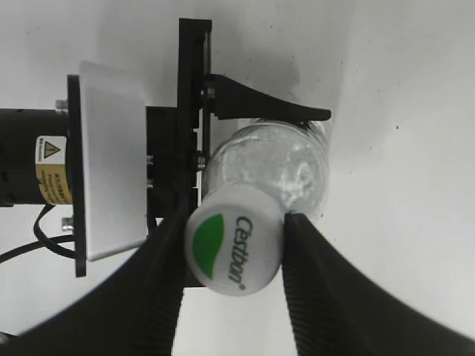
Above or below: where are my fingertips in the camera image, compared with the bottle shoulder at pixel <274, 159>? below
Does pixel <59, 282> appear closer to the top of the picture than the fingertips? no
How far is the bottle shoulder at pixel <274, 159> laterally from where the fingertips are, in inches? right by 0.8 in
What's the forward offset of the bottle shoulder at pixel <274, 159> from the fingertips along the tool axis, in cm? around 5.4 cm
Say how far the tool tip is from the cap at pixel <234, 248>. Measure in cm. around 1.3 cm
